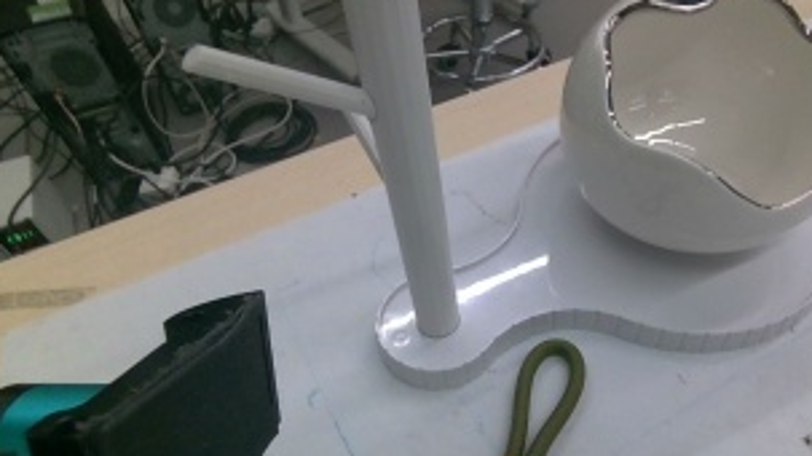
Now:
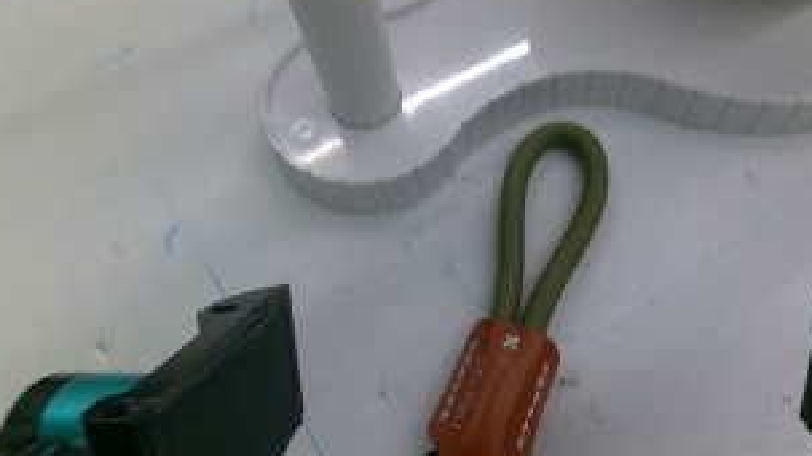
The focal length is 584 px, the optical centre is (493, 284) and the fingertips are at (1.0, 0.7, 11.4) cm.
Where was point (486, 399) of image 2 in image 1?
out of view
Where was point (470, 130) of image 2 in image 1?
[500, 341]
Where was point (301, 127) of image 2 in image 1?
[398, 334]
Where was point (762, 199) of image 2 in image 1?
[688, 393]
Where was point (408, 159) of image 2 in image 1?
[461, 357]
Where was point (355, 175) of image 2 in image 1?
[428, 365]
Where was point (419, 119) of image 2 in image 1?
[469, 333]
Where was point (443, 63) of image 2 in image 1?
[486, 301]
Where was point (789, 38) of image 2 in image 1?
[702, 294]
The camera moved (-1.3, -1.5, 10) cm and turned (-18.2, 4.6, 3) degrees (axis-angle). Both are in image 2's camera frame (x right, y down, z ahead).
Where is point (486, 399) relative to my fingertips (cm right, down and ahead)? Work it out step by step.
Same point in image 1: out of view, so can't triangulate
Depth by eye ≈ 13.6 cm
Right of the camera = (x − centre x) × depth / focal length = (486 − 493) × 13.6 / 584 = -0.2 cm
Down from the camera = (y − centre y) × depth / focal length = (399 − 284) × 13.6 / 584 = 2.7 cm
Offset = (right, down, depth) − fingertips = (-0.2, 2.7, 13.6) − (1.0, 0.7, 11.4) = (-1.2, 2.0, 2.2) cm
Would the fingertips close on that exact spot? no
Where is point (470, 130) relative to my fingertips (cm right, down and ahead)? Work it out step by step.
Same point in image 1: (500, 341)
Lens distortion: small
With the camera's turn undone = (500, 341) rotated by (18.2, -4.6, -3) degrees = (450, 154)
Disparity in y = 154 − 130 = 24 px
Pixels from centre = 154 − 284 = -130 px
Depth = (focal length × move down − pixels from centre × move ahead) / disparity = (584 × (-1.5) − (-130) × 10) / 24 = (-876 − (-1300)) / 24 = 424 / 24 = 17.7 cm
Right of the camera = (x − centre x) × depth / focal length = (470 − 493) × 17.7 / 584 = -0.7 cm
Down from the camera = (y − centre y) × depth / focal length = (130 − 284) × 17.7 / 584 = -4.7 cm
Offset = (right, down, depth) − fingertips = (-0.7, -4.7, 17.7) − (1.0, 0.7, 11.4) = (-1.7, -5.4, 6.3) cm
Would the fingertips close on that exact spot? no
